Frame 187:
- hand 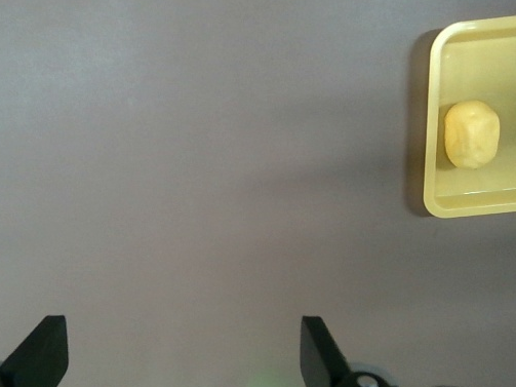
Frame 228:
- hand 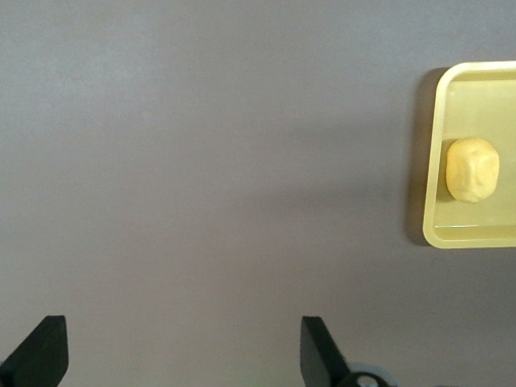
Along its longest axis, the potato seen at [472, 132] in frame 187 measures 89 millimeters.
